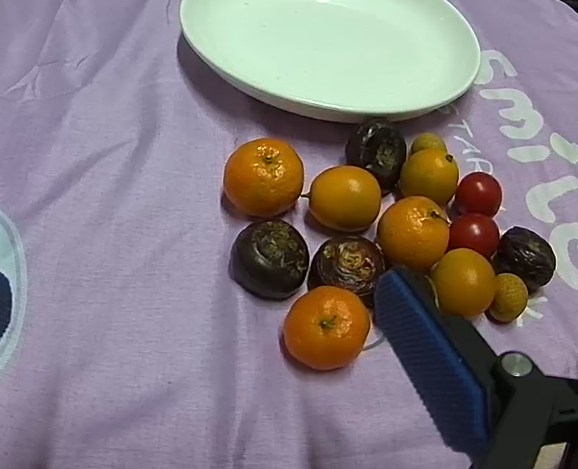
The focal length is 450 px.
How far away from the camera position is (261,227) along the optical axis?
0.22 m

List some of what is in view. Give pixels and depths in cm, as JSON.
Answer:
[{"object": "purple tablecloth", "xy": [83, 145], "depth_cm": 26.6}, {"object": "white plate", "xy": [329, 37], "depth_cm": 35.9}]

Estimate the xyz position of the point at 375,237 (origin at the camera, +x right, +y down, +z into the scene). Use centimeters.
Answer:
(4.9, 0.3, 25.4)

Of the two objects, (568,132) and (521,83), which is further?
(521,83)

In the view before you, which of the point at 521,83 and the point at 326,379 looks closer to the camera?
the point at 326,379

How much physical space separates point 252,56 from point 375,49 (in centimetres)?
10.9

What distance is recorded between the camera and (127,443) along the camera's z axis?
0.559ft

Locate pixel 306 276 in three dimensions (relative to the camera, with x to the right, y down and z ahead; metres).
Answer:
(0.009, 0.021, 0.227)

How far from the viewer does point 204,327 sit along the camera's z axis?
21.1 cm

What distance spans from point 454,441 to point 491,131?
29.4 cm

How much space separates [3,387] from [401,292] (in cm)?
18.2

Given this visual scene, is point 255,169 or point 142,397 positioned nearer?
point 142,397

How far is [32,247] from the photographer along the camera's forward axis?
218 millimetres

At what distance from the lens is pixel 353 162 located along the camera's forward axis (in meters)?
0.26

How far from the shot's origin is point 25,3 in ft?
1.25

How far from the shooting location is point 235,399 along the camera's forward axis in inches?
7.53

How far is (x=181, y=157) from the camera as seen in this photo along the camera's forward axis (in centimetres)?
27.1

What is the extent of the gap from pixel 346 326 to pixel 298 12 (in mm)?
306
